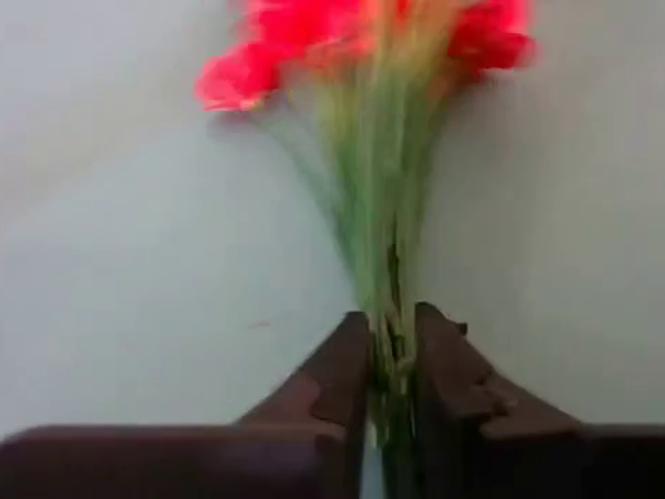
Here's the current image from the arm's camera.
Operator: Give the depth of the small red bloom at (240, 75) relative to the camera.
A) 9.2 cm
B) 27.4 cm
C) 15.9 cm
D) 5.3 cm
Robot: C
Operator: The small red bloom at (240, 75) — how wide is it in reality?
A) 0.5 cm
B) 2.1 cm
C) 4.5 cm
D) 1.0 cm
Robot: B
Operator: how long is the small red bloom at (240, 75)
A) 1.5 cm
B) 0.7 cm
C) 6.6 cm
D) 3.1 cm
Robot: D
